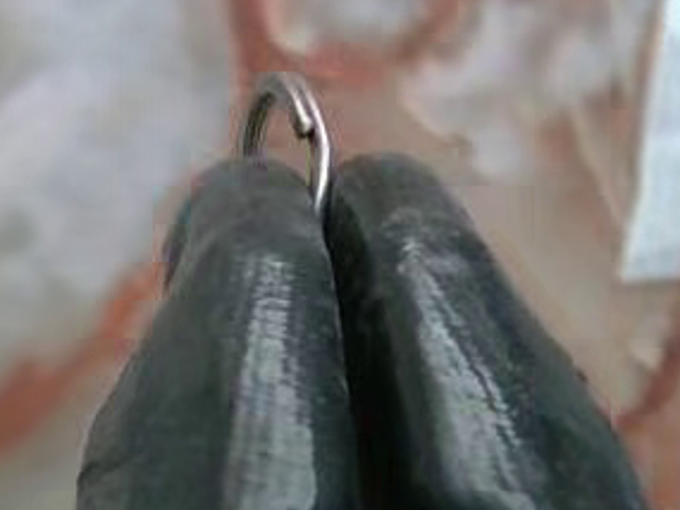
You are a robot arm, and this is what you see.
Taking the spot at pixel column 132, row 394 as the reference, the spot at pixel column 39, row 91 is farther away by 0.090m.
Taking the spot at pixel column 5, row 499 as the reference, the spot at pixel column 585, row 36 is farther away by 0.073m.
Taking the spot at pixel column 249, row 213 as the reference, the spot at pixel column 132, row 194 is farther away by 0.094m.
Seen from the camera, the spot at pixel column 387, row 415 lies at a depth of 0.065m.
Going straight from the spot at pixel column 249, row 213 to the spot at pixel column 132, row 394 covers 0.019m.
